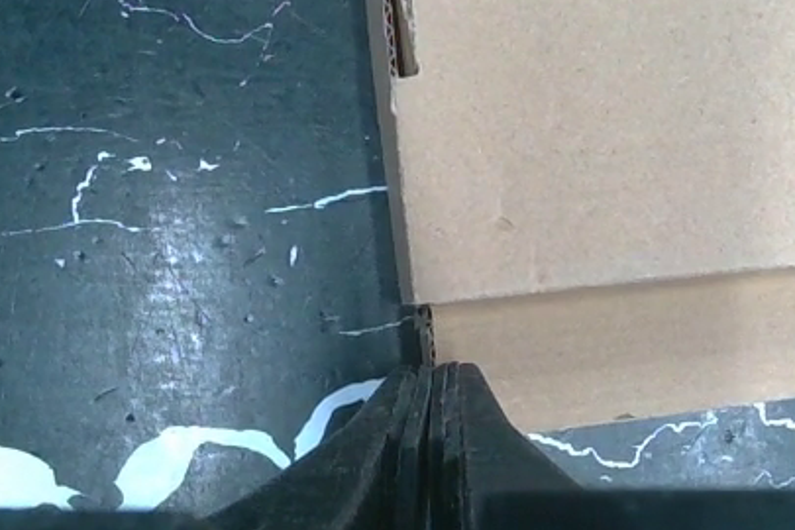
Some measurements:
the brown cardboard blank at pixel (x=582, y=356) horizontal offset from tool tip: 3.2 centimetres right
